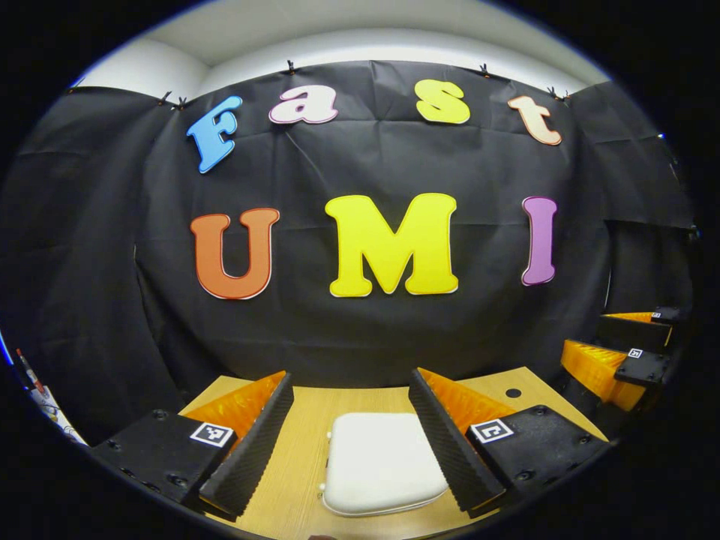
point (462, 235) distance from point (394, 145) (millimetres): 337
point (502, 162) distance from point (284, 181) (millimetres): 650
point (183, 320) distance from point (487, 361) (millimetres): 997
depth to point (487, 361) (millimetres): 628
